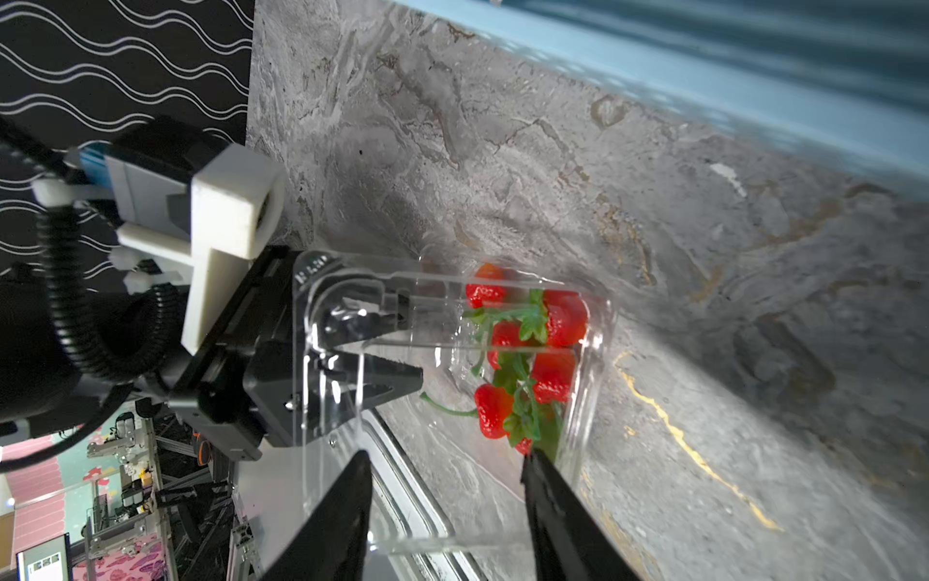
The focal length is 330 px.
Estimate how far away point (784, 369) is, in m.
0.11
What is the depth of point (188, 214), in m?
0.12
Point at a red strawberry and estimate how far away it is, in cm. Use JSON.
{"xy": [553, 368], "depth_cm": 14.5}
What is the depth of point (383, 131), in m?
0.24
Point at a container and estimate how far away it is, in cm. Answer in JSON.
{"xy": [459, 473], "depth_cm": 21.5}
